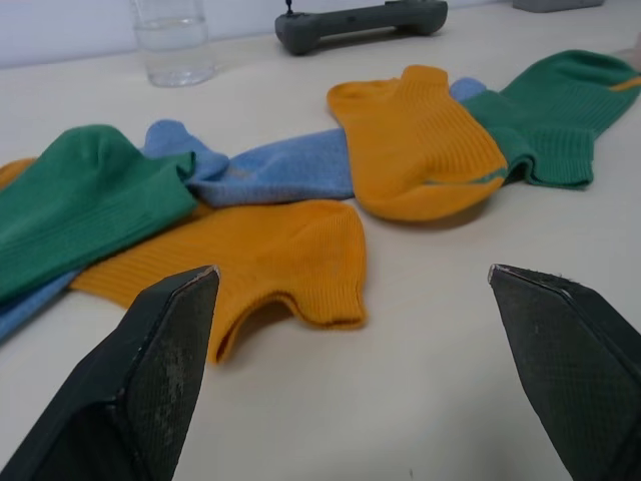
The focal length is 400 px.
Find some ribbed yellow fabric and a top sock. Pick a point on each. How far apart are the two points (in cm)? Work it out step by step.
Ribbed yellow fabric: at (424, 162), depth ≈ 21.4 cm
Top sock: at (546, 119), depth ≈ 25.9 cm
Offset in the image plane ≈ 10.1 cm
Depth offset = 25.9 - 21.4 = 4.5 cm
Total distance = √(offset in the image plane² + depth offset²) = √(10.1² + 4.5²) = 11.1 cm
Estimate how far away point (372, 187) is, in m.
0.207
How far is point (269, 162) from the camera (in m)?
0.217
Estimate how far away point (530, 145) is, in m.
0.231
